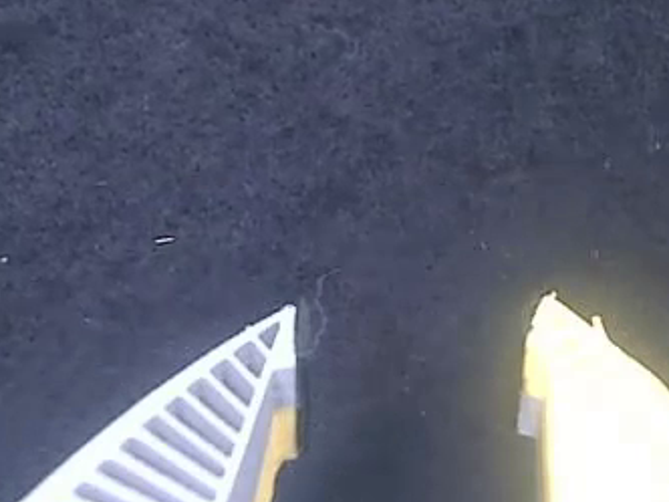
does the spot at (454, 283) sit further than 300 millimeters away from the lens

nope

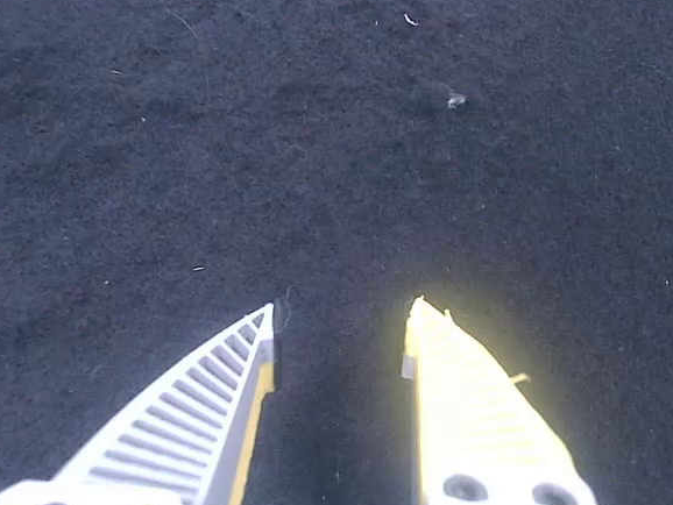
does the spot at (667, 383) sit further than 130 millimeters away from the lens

yep

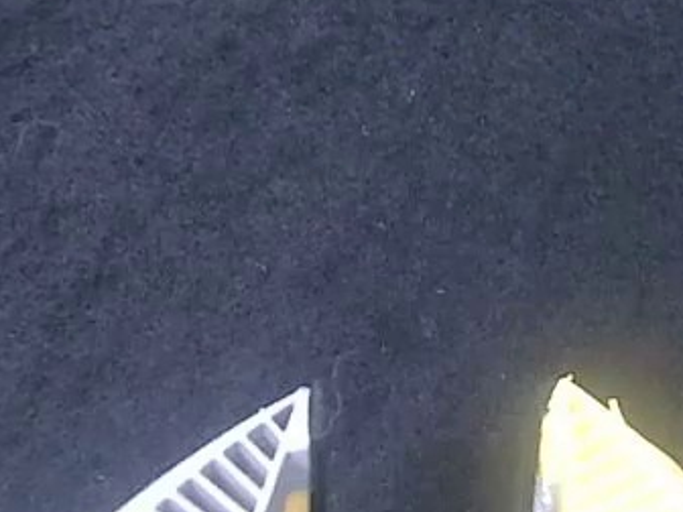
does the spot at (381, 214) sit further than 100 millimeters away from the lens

yep

